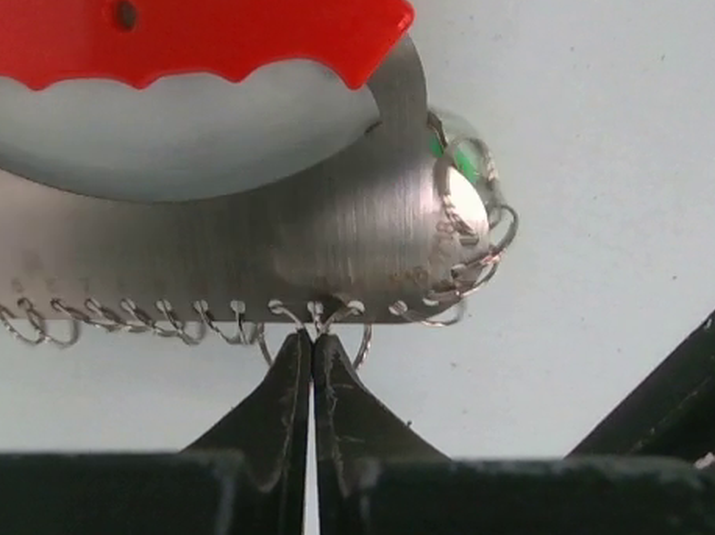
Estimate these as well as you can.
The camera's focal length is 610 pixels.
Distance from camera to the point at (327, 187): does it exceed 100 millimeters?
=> Yes
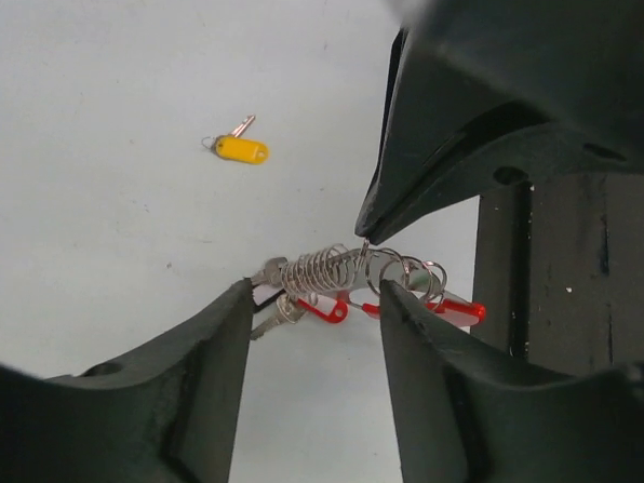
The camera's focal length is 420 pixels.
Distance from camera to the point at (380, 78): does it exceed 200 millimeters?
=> Yes
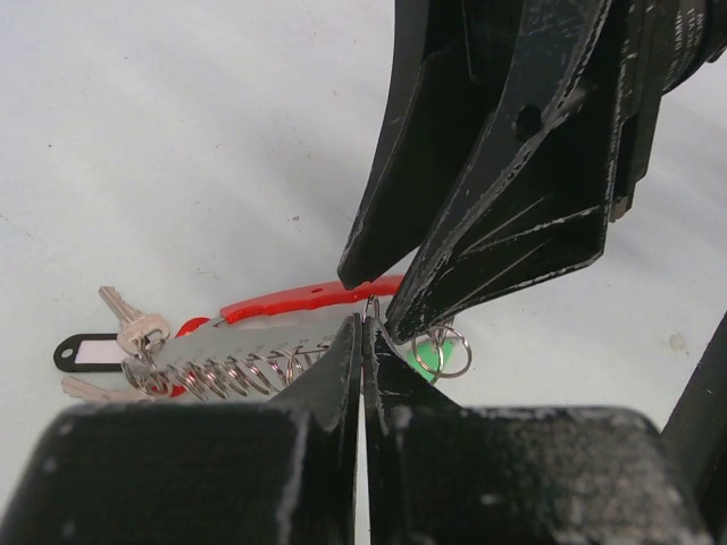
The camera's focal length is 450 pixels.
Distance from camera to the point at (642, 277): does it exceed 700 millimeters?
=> No
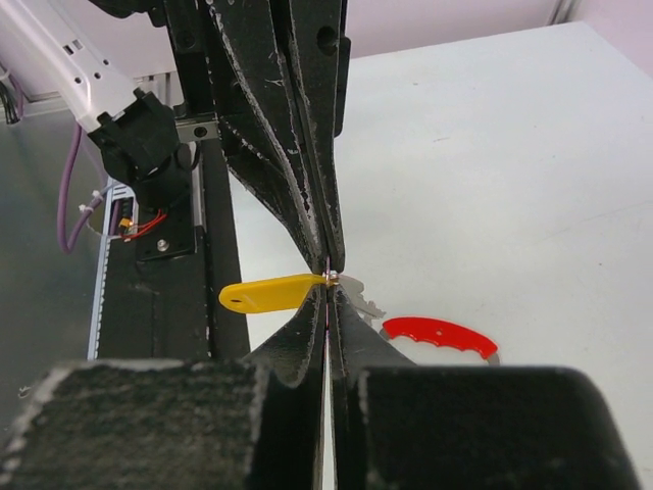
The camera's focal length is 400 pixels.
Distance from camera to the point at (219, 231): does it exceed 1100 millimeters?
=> No
